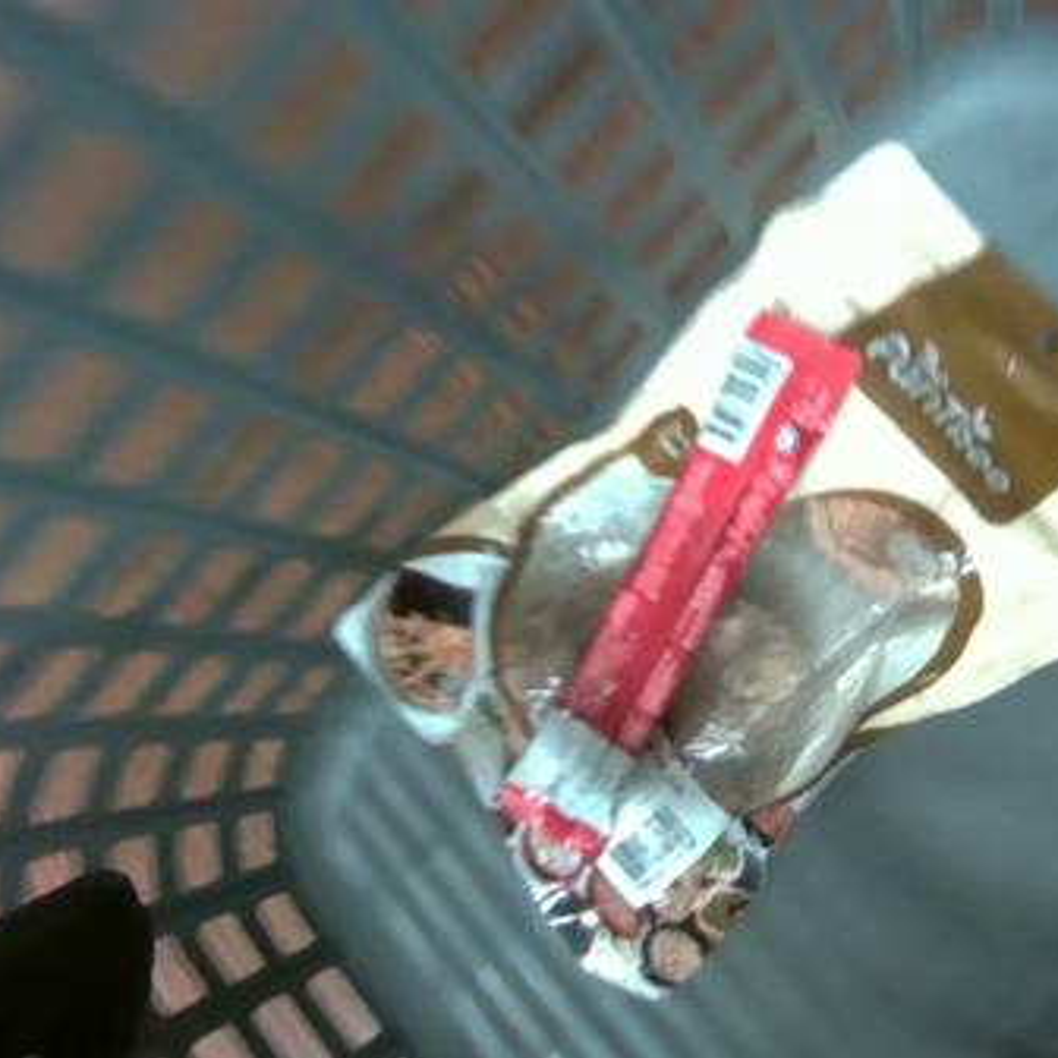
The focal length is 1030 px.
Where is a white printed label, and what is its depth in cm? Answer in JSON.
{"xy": [760, 366], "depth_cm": 28.2}
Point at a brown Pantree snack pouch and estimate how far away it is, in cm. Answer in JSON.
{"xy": [1012, 521], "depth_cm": 26.8}
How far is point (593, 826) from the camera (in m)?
0.283
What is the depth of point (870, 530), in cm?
27.6
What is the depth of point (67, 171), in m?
0.155
